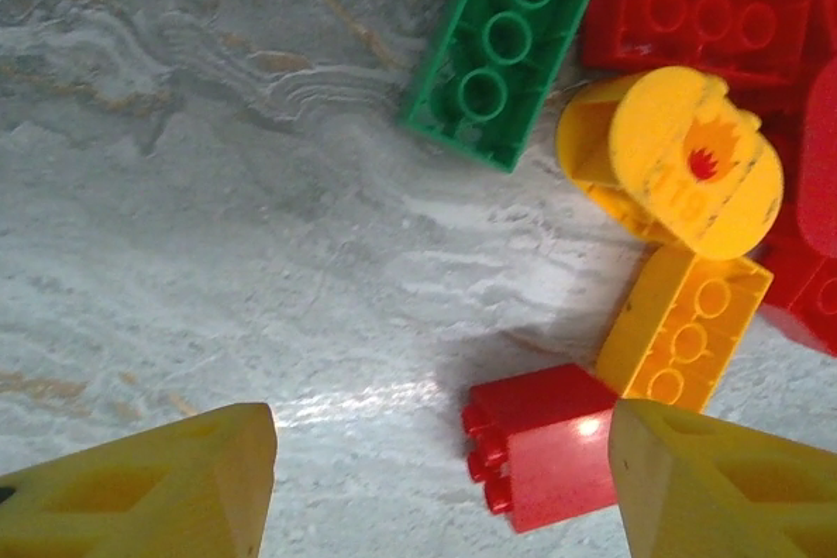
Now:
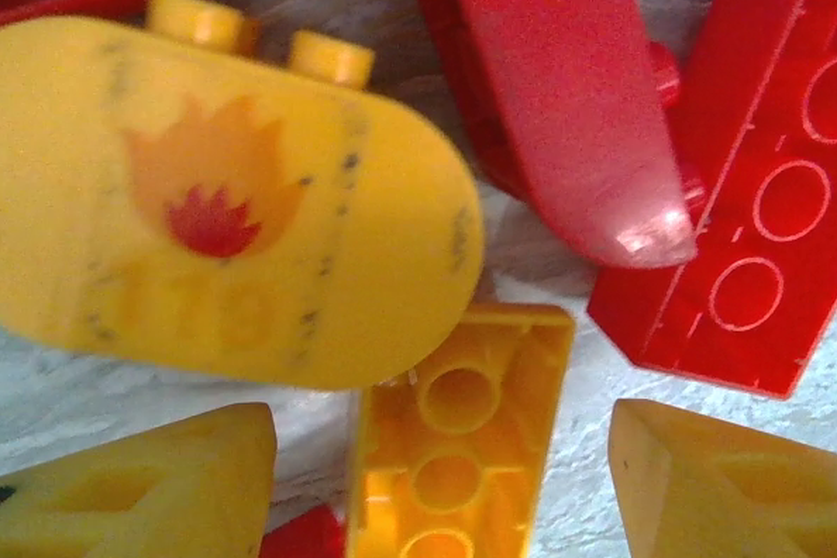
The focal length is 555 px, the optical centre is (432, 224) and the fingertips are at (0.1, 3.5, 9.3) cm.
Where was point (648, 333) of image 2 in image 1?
[793, 299]
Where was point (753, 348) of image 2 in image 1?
[829, 325]
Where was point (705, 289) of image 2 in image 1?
[818, 288]
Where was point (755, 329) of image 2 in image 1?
[832, 315]
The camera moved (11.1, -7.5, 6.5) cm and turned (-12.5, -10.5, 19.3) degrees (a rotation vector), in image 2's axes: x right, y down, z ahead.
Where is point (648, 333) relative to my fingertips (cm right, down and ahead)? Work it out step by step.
Same point in image 1: (793, 299)
Lens distortion: small
Without the rotation = (793, 299) rotated by (12.5, 10.5, -19.3) degrees = (951, 16)
Disparity in y = 16 - 333 = -317 px
Pixels from centre = 16 - 224 = -208 px
Depth = (focal length * move down - pixels from centre * move ahead) / disparity = (555 * (-7.5) - (-208) * 6.5) / (-317) = (-4162.5 - (-1352)) / (-317) = -2810.5 / (-317) = 8.9 cm
Right of the camera = (x - centre x) * depth / focal length = (648 - 432) * 8.9 / 555 = 3.5 cm
Down from the camera = (y - centre y) * depth / focal length = (333 - 224) * 8.9 / 555 = 1.7 cm
Offset = (right, down, depth) - fingertips = (3.5, 1.7, 8.9) - (0.1, 3.5, 9.3) = (3.4, -1.8, -0.4) cm
Between the fingers? maybe
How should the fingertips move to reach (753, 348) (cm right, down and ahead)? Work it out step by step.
Same point in image 1: (829, 325)
Lens distortion: small
Without the rotation = (829, 325) rotated by (12.5, 10.5, -19.3) degrees = (1005, 30)
Disparity in y = 30 - 348 = -318 px
Pixels from centre = 30 - 224 = -194 px
Depth = (focal length * move down - pixels from centre * move ahead) / disparity = (555 * (-7.5) - (-194) * 6.5) / (-318) = (-4162.5 - (-1261)) / (-318) = -2901.5 / (-318) = 9.1 cm
Right of the camera = (x - centre x) * depth / focal length = (753 - 432) * 9.1 / 555 = 5.3 cm
Down from the camera = (y - centre y) * depth / focal length = (348 - 224) * 9.1 / 555 = 2.0 cm
Offset = (right, down, depth) - fingertips = (5.3, 2.0, 9.1) - (0.1, 3.5, 9.3) = (5.2, -1.5, -0.2) cm
Between the fingers? no
